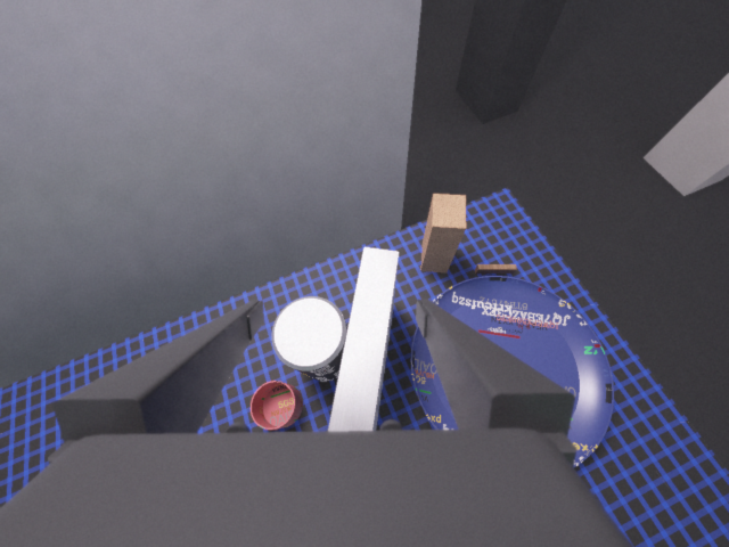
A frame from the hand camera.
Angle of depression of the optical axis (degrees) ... 66
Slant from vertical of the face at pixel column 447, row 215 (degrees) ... 90
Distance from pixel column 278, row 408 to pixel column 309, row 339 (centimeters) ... 13.4
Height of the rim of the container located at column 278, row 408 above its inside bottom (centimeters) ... 3.5
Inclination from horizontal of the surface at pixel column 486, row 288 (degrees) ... 34
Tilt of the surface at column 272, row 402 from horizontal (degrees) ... 0
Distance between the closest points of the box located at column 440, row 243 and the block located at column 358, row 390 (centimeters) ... 6.3
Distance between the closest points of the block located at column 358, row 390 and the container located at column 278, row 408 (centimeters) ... 5.9
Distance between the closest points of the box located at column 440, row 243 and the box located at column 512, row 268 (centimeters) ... 3.9
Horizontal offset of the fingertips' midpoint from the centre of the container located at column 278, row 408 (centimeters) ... 10.9
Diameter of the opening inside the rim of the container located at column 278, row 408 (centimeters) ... 4.7
